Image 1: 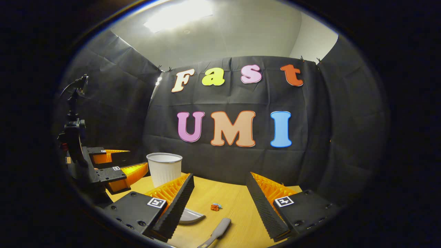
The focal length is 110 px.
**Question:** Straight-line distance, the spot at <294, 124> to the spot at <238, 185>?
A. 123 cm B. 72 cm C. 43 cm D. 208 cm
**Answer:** B

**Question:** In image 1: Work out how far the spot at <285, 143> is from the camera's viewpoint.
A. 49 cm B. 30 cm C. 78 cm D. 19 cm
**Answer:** C

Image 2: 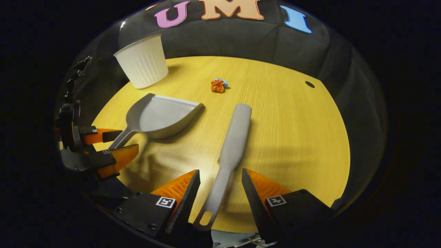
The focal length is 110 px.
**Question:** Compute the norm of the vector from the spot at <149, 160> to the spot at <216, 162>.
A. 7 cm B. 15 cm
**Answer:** B

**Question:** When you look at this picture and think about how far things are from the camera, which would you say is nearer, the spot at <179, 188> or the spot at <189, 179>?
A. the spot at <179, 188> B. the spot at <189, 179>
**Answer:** A

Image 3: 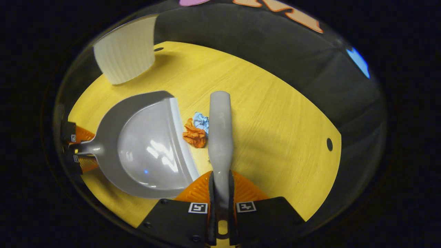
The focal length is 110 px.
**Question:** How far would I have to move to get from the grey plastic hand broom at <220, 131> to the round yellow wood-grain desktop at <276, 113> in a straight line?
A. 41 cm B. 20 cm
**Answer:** B

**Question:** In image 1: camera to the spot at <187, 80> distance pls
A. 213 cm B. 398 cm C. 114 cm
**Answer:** C

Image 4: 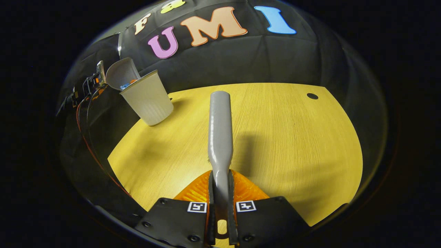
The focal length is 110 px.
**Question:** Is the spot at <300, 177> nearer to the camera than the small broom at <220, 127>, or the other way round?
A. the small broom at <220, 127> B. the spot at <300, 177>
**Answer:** A

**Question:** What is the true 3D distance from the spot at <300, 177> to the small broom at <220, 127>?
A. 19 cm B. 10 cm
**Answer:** A

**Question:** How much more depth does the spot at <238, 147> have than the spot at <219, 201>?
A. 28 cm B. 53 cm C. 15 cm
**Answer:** C

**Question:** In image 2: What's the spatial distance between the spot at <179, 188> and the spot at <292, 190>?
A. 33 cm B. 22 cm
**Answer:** B

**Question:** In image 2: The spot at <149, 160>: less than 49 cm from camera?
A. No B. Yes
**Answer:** B

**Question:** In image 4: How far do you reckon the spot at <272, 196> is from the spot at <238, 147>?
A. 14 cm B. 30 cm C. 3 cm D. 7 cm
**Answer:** A

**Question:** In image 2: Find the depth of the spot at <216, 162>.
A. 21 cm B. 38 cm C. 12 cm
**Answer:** A

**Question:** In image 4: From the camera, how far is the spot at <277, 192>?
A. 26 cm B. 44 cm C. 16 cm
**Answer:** C

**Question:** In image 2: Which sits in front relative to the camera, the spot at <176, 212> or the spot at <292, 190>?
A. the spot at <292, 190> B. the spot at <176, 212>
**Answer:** B

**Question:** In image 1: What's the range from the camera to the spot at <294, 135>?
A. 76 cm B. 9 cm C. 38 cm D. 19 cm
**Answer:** A

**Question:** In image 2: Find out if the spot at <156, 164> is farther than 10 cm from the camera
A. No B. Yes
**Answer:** B

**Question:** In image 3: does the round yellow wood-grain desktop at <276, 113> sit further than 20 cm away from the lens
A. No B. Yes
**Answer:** B

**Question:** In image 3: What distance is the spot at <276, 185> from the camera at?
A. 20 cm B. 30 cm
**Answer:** A

